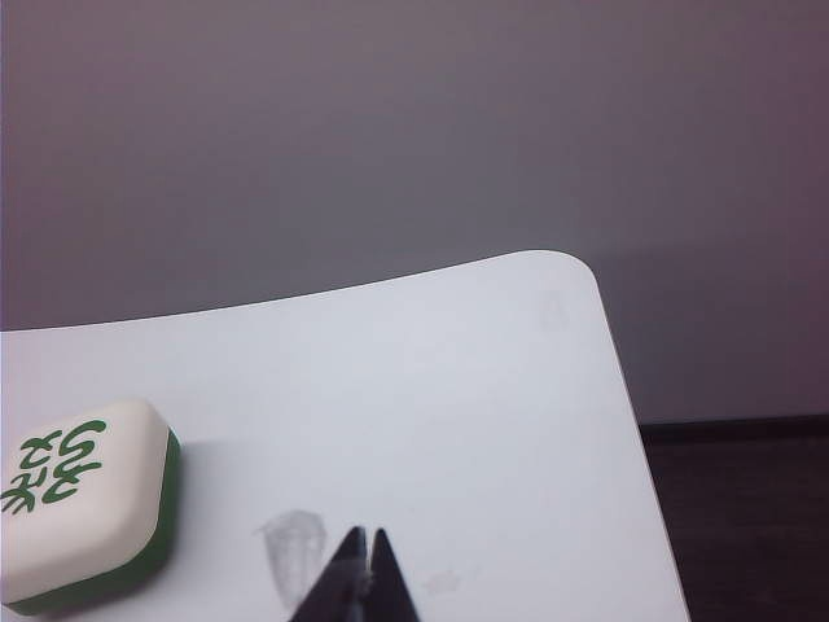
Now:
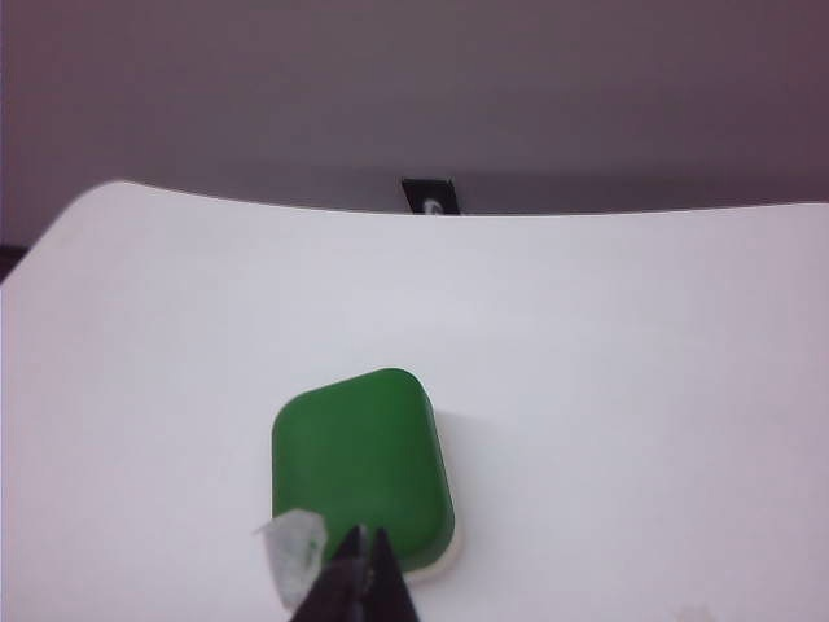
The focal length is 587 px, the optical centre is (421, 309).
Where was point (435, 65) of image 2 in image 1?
[227, 206]
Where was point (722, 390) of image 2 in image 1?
[455, 398]
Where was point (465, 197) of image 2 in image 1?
hidden
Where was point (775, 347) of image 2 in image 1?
[493, 358]
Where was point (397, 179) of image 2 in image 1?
hidden
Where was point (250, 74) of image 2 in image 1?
[44, 233]
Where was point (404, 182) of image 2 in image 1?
hidden
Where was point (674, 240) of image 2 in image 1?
[415, 296]
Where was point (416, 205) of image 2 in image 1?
hidden
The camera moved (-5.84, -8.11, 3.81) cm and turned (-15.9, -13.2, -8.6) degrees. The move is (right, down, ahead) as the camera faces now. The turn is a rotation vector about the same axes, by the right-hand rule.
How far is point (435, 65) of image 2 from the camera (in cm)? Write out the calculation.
Match in image 1: (227, 206)
Lens distortion: small
With the camera's turn undone = (227, 206) rotated by (15.9, 13.2, 8.6) degrees = (388, 14)
Shift in y = 14 - 65 = -51 px
Pixels from centre = 14 - 309 = -295 px
Depth = (focal length · move down - pixels from centre · move ahead) / shift = (587 · (-8.11) - (-295) · 3.81) / (-51) = (-4760.57 - (-1123.95)) / (-51) = -3636.62 / (-51) = 71.3 cm
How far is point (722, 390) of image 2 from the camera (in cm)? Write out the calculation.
Match in image 1: (455, 398)
Lens distortion: small
With the camera's turn undone = (455, 398) rotated by (15.9, 13.2, 8.6) degrees = (593, 249)
Shift in y = 249 - 390 = -141 px
Pixels from centre = 249 - 309 = -60 px
Depth = (focal length · move down - pixels from centre · move ahead) / shift = (587 · (-8.11) - (-60) · 3.81) / (-141) = (-4760.57 - (-228.6)) / (-141) = -4531.97 / (-141) = 32.1 cm
